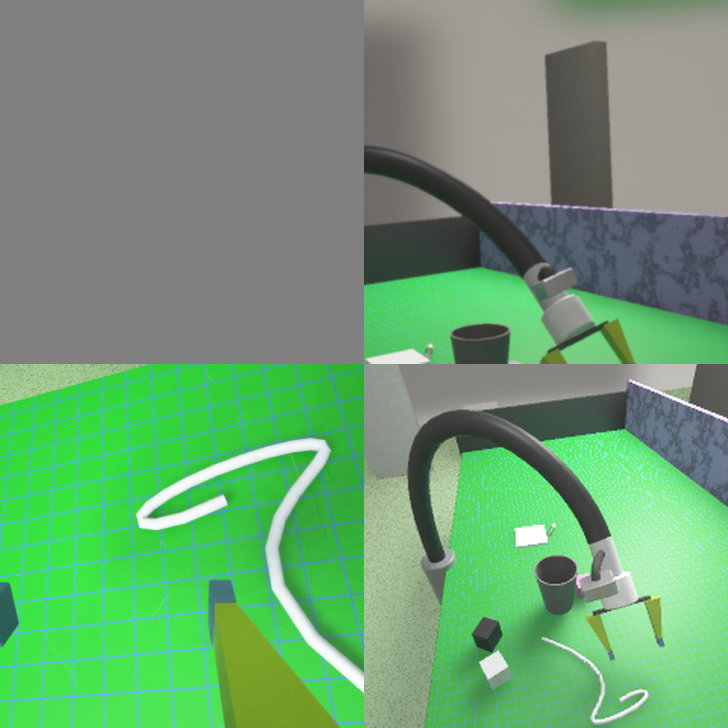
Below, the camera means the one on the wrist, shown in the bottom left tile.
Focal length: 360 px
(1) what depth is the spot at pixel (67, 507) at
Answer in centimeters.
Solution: 21.5 cm.
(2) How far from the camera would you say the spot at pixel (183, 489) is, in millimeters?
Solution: 196 mm.
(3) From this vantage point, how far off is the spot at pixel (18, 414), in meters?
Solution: 0.251 m.
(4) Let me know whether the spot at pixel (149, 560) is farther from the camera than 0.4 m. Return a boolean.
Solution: False
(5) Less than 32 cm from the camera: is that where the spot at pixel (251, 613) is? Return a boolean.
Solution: True
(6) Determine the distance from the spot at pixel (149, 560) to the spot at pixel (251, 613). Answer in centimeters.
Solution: 6.0 cm.
